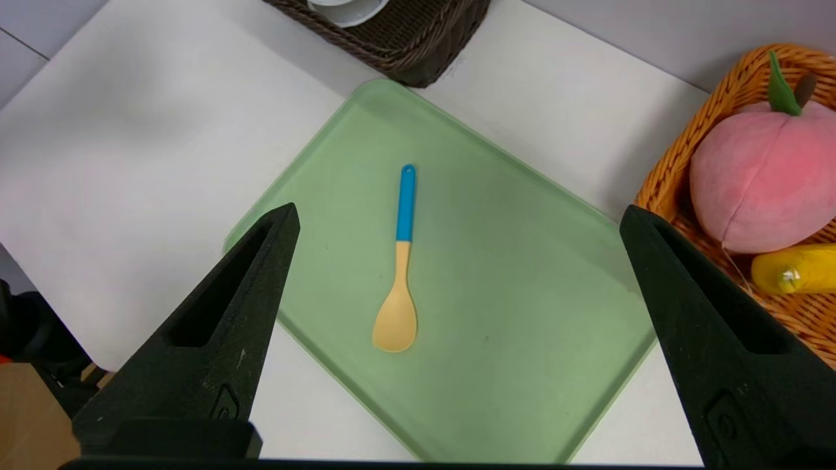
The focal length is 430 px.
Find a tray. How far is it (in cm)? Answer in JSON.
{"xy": [500, 387], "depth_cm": 36.5}
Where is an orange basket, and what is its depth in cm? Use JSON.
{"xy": [747, 92], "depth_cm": 32.2}
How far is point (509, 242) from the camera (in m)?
0.399
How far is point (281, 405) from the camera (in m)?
0.398
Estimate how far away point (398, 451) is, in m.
0.368
